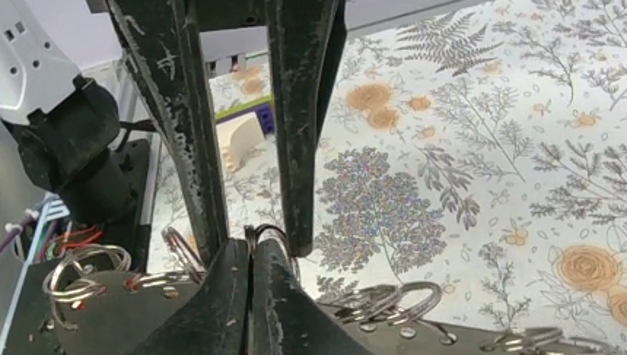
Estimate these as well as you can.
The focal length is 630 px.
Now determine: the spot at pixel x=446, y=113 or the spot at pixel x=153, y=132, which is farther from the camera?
the spot at pixel x=153, y=132

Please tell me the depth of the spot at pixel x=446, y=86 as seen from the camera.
63.1 centimeters

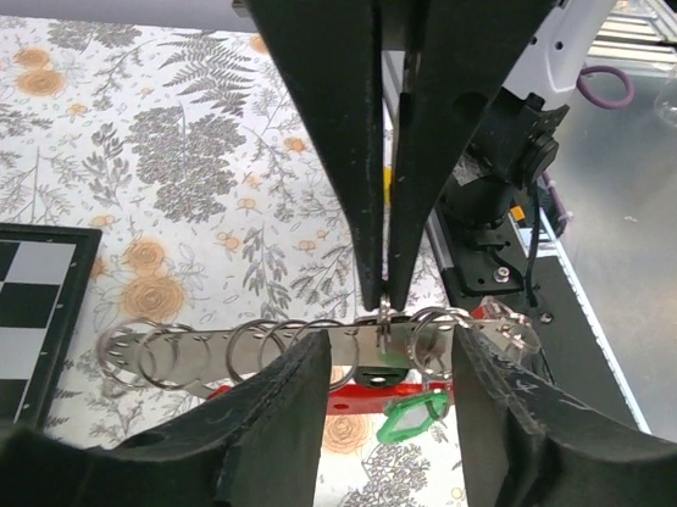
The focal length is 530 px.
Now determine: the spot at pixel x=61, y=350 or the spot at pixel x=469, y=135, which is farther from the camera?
the spot at pixel x=61, y=350

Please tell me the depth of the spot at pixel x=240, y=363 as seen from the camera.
16.8 centimeters

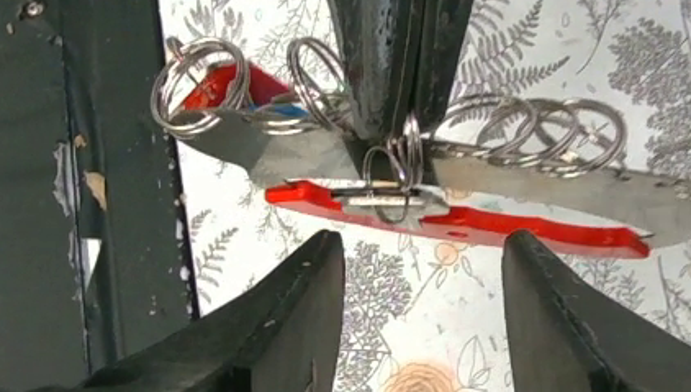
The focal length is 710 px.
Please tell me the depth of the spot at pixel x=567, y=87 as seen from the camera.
38.2 centimeters

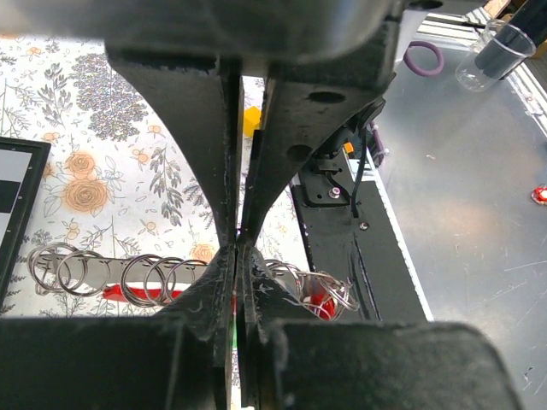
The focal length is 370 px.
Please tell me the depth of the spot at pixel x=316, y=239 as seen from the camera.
42.8 centimeters

